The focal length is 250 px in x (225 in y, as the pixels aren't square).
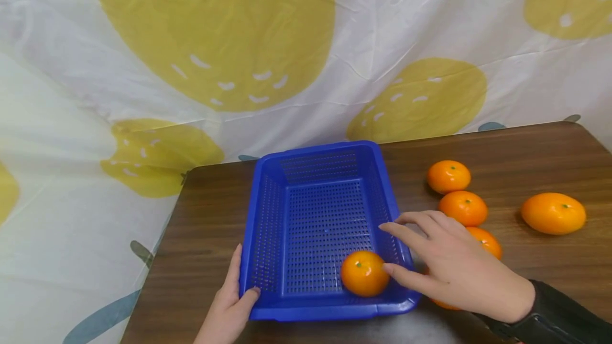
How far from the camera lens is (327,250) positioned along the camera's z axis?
497mm

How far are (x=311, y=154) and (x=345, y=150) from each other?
76 millimetres

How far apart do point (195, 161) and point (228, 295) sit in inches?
17.40

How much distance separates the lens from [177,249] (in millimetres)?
564

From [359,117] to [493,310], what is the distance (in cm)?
42.1

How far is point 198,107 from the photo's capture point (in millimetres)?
492

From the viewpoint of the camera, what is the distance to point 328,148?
53.4cm

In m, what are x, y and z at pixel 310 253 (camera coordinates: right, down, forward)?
(0.001, 0.181, 0.501)

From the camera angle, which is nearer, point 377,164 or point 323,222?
point 377,164

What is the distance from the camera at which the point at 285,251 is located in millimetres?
503

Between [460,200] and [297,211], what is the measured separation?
0.327 meters

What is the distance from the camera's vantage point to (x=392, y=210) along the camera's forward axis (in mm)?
413

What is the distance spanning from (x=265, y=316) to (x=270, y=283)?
0.093 meters

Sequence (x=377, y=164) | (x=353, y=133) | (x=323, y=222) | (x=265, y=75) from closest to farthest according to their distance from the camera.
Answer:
(x=265, y=75) → (x=377, y=164) → (x=323, y=222) → (x=353, y=133)

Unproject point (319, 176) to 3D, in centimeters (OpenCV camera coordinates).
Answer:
(2.1, 0.9, 58.6)

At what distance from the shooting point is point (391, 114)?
55.3cm

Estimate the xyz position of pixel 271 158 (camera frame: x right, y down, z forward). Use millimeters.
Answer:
(-87, -36, 550)

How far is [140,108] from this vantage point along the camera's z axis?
1.555 feet

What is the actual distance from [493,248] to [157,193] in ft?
2.291

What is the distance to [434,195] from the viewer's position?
522 mm

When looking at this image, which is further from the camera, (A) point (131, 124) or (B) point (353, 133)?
(B) point (353, 133)

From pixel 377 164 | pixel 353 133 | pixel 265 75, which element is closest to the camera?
pixel 265 75

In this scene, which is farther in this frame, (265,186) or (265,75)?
(265,186)
